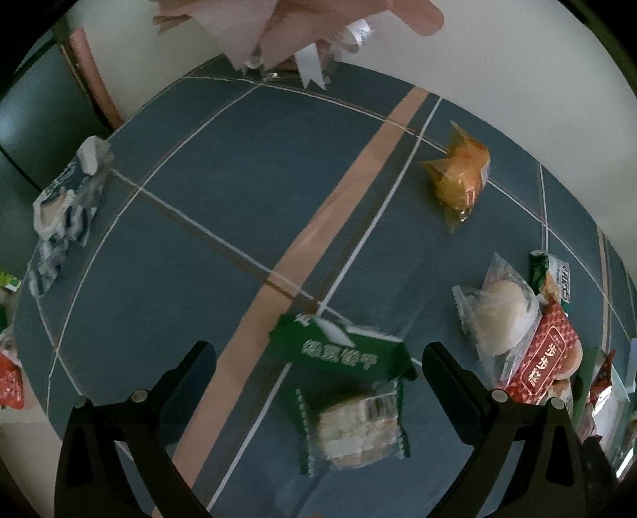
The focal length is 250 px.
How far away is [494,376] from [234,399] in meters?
0.18

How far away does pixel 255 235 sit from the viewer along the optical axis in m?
0.19

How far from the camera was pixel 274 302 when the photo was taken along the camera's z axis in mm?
172

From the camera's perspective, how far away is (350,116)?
242 mm

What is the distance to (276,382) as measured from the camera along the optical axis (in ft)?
0.50

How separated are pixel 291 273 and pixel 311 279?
1.5 centimetres

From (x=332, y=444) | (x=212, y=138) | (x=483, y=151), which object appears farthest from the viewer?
(x=212, y=138)

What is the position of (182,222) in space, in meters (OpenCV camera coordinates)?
(-0.120, -0.046, 0.192)

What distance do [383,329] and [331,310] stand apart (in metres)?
0.04

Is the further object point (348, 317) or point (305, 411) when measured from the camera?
point (348, 317)

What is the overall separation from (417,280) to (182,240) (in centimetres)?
19.6

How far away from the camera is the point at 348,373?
0.12 m

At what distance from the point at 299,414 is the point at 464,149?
252 millimetres

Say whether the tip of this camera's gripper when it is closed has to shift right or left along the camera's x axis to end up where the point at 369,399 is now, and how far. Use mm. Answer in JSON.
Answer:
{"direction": "right", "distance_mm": 32}

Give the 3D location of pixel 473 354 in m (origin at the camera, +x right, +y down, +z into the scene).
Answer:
(0.125, 0.064, 0.160)

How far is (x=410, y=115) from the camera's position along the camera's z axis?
251 mm

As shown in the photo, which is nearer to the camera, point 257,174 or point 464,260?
point 464,260

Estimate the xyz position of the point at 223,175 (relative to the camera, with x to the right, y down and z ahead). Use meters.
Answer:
(-0.090, -0.093, 0.209)

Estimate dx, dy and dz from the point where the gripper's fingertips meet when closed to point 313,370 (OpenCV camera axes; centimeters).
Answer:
(-0.3, 3.1, 2.6)

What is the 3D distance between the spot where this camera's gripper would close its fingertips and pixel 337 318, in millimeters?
41

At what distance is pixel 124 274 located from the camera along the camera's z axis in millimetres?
175

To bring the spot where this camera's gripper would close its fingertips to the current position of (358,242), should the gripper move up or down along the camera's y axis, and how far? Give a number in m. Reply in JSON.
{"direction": "up", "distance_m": 0.059}

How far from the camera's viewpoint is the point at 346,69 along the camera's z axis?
291mm

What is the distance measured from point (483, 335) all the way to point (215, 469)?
0.712ft

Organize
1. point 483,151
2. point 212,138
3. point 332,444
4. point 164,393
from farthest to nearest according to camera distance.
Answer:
point 212,138 → point 483,151 → point 332,444 → point 164,393

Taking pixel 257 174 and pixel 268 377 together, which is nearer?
pixel 268 377

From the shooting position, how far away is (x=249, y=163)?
21.4cm
